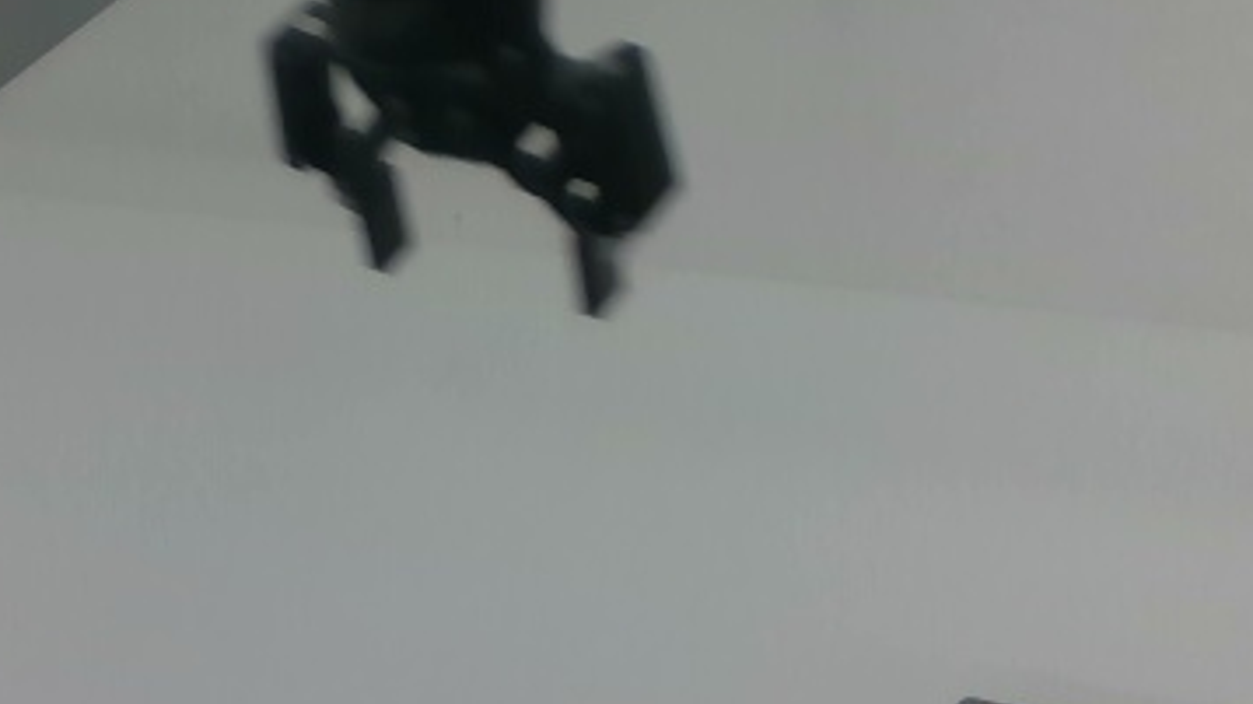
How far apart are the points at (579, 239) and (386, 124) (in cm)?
7.7
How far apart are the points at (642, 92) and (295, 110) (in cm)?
13.4
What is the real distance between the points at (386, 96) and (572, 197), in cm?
7.2
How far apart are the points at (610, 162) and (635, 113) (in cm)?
1.8
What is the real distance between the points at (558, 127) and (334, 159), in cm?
9.0
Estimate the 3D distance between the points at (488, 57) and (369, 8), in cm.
4.7
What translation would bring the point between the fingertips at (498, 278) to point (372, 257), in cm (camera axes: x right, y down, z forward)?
-4.7, -0.8, 1.3
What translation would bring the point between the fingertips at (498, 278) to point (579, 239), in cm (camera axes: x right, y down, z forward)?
2.5, -1.1, -5.2
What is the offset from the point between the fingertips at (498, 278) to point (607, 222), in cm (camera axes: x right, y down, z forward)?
3.4, -1.7, -6.0
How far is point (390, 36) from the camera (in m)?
0.677
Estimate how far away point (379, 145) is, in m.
0.743
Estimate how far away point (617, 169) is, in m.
0.696
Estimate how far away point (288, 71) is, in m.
0.751
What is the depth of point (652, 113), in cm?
70.3
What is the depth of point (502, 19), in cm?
67.9
